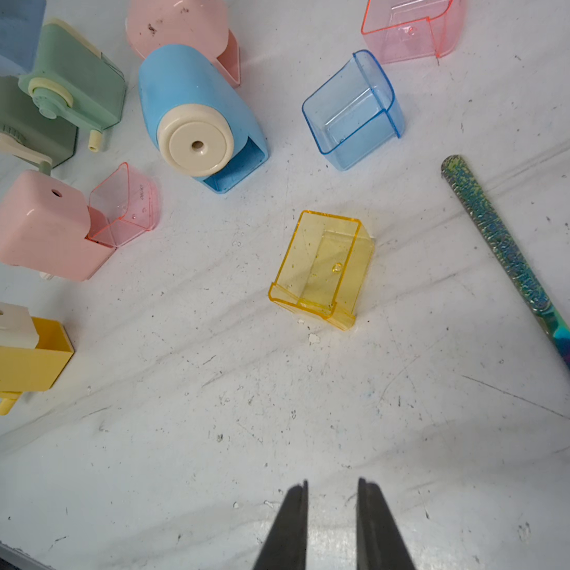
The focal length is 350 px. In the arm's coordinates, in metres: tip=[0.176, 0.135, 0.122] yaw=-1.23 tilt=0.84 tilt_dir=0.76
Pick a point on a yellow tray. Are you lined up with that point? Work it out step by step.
Yellow tray: pixel (322, 268)
Where the gripper would land, going straight down: (419, 458)
Offset right in the picture ≈ -0.059 m
Offset up in the picture ≈ 0.112 m
Picture right, in the arm's axes = (cos(yaw), sin(yaw)) = (cos(-1.23), sin(-1.23)) = (0.334, -0.942)
Picture up, in the arm's axes = (-sin(yaw), cos(yaw)) = (0.942, 0.334)
Move = offset right * picture right + offset up * picture up = -0.059 * (0.334, -0.942) + 0.112 * (0.942, 0.334) = (0.086, 0.093) m
New position = tip + move = (0.176, 0.135) + (0.086, 0.093) = (0.262, 0.228) m
Length of the move = sqrt(0.086^2 + 0.093^2) = 0.127 m
Lined up (within 0.02 m)? 0.127 >= 0.02, so no
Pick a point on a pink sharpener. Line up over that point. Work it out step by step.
Pink sharpener: pixel (36, 230)
Where the gripper would land, going straight down: (419, 458)
Offset right in the picture ≈ -0.290 m
Offset up in the picture ≈ 0.155 m
Picture right, in the arm's axes = (cos(yaw), sin(yaw)) = (cos(-1.23), sin(-1.23)) = (0.334, -0.942)
Picture up, in the arm's axes = (-sin(yaw), cos(yaw)) = (0.942, 0.334)
Move = offset right * picture right + offset up * picture up = -0.290 * (0.334, -0.942) + 0.155 * (0.942, 0.334) = (0.049, 0.325) m
New position = tip + move = (0.176, 0.135) + (0.049, 0.325) = (0.225, 0.460) m
Length of the move = sqrt(0.049^2 + 0.325^2) = 0.329 m
Lined up before moving (within 0.02 m)? 0.329 >= 0.02, so no
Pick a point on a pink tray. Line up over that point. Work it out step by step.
Pink tray: pixel (412, 24)
Where the gripper would land, going straight down: (419, 458)
Offset right in the picture ≈ 0.015 m
Offset up in the picture ≈ 0.270 m
Picture right, in the arm's axes = (cos(yaw), sin(yaw)) = (cos(-1.23), sin(-1.23)) = (0.334, -0.942)
Picture up, in the arm's axes = (-sin(yaw), cos(yaw)) = (0.942, 0.334)
Move = offset right * picture right + offset up * picture up = 0.015 * (0.334, -0.942) + 0.270 * (0.942, 0.334) = (0.259, 0.076) m
New position = tip + move = (0.176, 0.135) + (0.259, 0.076) = (0.435, 0.211) m
Length of the move = sqrt(0.259^2 + 0.076^2) = 0.270 m
Lined up before moving (within 0.02 m)? 0.270 >= 0.02, so no
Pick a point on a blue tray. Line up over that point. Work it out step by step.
Blue tray: pixel (352, 110)
Where the gripper would land, going straight down: (419, 458)
Offset right in the picture ≈ -0.033 m
Offset up in the picture ≈ 0.223 m
Picture right, in the arm's axes = (cos(yaw), sin(yaw)) = (cos(-1.23), sin(-1.23)) = (0.334, -0.942)
Picture up, in the arm's axes = (-sin(yaw), cos(yaw)) = (0.942, 0.334)
Move = offset right * picture right + offset up * picture up = -0.033 * (0.334, -0.942) + 0.223 * (0.942, 0.334) = (0.199, 0.106) m
New position = tip + move = (0.176, 0.135) + (0.199, 0.106) = (0.375, 0.241) m
Length of the move = sqrt(0.199^2 + 0.106^2) = 0.225 m
Lined up before moving (within 0.02 m)? 0.225 >= 0.02, so no
